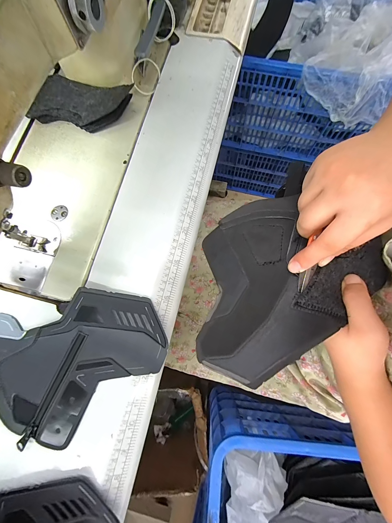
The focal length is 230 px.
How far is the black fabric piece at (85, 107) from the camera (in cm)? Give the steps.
Edge pixels: (35, 97), (124, 110)
Real size ≈ 13.8 cm
Apparent size = √((124 − 35)² + (110 − 97)²) = 90 px
Depth = focal length × real size / apparent size = 230 × 13.8 / 90 = 35.3 cm
